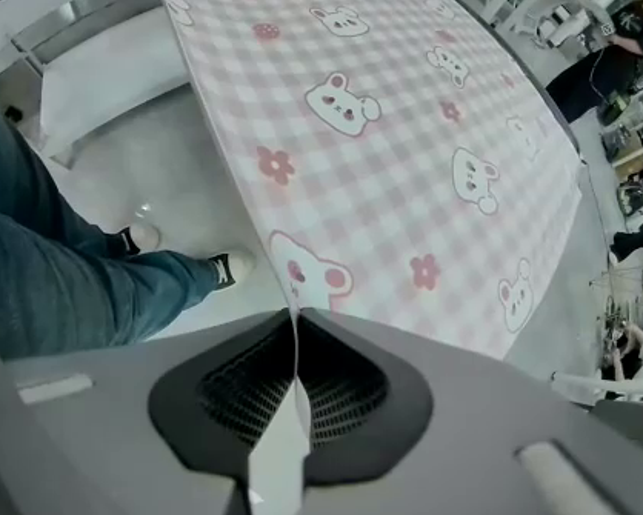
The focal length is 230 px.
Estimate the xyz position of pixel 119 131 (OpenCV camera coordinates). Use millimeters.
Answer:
(-915, -513, 722)

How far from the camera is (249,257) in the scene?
82.3 cm

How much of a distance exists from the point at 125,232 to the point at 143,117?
21.37 inches

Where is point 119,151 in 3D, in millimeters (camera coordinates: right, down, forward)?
(-881, -410, 726)

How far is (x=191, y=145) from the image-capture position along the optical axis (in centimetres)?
79.4

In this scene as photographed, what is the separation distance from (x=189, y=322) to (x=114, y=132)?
2.940 ft

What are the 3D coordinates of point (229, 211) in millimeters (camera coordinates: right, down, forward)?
(-342, -163, 819)

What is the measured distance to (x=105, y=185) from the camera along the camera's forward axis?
2.348 feet

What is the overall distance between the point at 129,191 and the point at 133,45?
2.296ft

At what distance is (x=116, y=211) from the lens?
0.729m

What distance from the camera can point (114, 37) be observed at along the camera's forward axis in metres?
0.537

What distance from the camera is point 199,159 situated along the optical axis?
798 millimetres

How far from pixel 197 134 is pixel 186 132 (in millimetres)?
52

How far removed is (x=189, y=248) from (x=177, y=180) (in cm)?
27.8

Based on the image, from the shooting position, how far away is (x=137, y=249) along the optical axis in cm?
71.6

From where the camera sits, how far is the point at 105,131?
2.315 feet

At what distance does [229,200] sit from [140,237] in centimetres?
36.2

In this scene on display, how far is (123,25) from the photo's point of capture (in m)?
0.540
